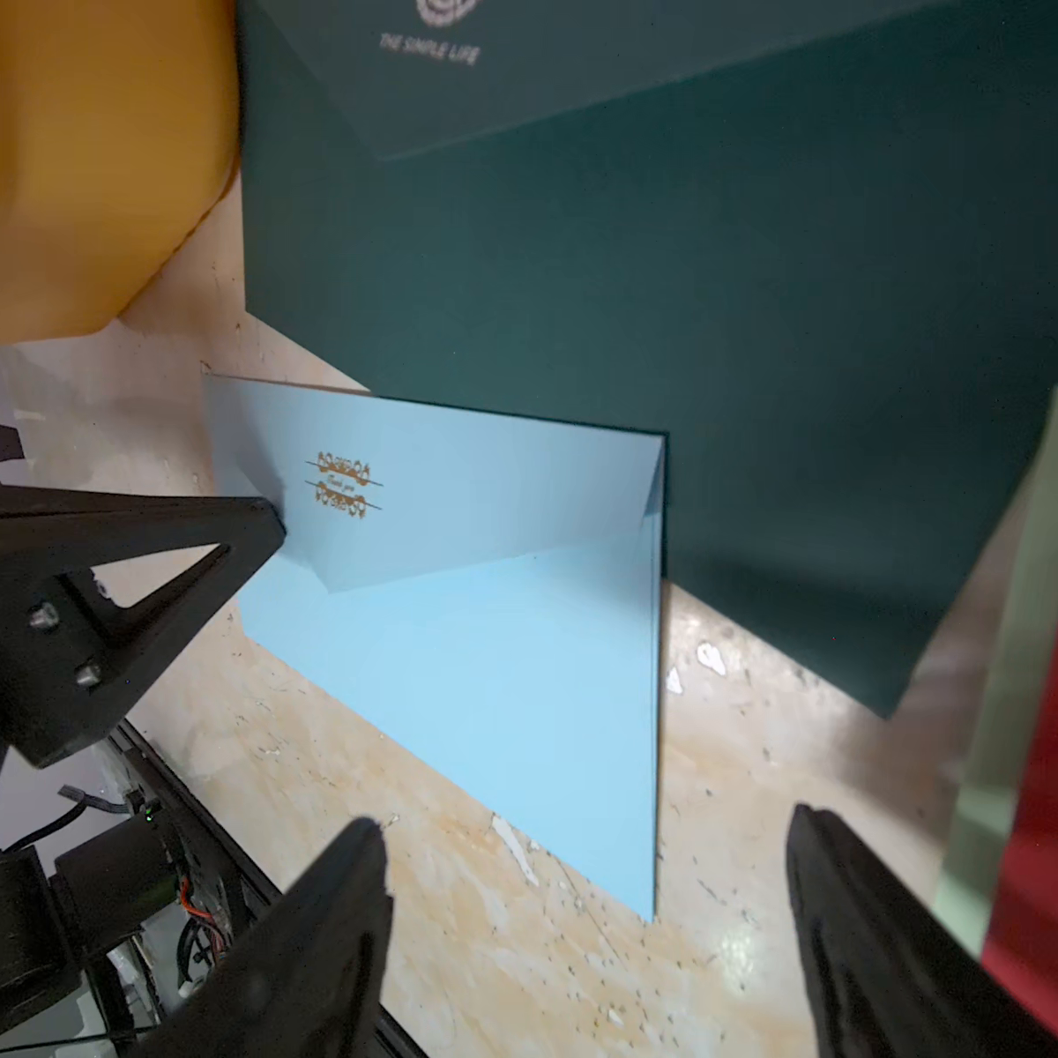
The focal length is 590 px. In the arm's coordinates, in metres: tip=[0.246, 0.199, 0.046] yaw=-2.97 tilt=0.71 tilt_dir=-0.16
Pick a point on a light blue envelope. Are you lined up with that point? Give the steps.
Light blue envelope: at (454, 592)
Going straight down, the gripper lands at: (704, 736)
Offset right in the picture ≈ -0.077 m
Offset up in the picture ≈ 0.010 m
Picture right, in the arm's axes = (cos(yaw), sin(yaw)) = (cos(-2.97), sin(-2.97)) = (-0.985, -0.171)
Picture up, in the arm's axes = (-sin(yaw), cos(yaw)) = (0.171, -0.985)
Move = offset right * picture right + offset up * picture up = -0.077 * (-0.985, -0.171) + 0.010 * (0.171, -0.985) = (0.078, 0.003) m
Goal = tip + move = (0.246, 0.199) + (0.078, 0.003) = (0.324, 0.202) m
Length of the move = sqrt(0.078^2 + 0.003^2) = 0.078 m
Lined up (within 0.02 m)? 0.078 >= 0.02, so no
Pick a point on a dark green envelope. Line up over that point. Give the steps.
Dark green envelope: at (800, 258)
Going straight down, the gripper lands at: (704, 736)
Offset right in the picture ≈ 0.014 m
Offset up in the picture ≈ 0.085 m
Picture right, in the arm's axes = (cos(yaw), sin(yaw)) = (cos(-2.97), sin(-2.97)) = (-0.985, -0.171)
Picture up, in the arm's axes = (-sin(yaw), cos(yaw)) = (0.171, -0.985)
Move = offset right * picture right + offset up * picture up = 0.014 * (-0.985, -0.171) + 0.085 * (0.171, -0.985) = (0.001, -0.086) m
Goal = tip + move = (0.246, 0.199) + (0.001, -0.086) = (0.247, 0.113) m
Length of the move = sqrt(0.001^2 + (-0.086)^2) = 0.086 m
Lined up to begin with (within 0.02 m)? 0.086 >= 0.02, so no
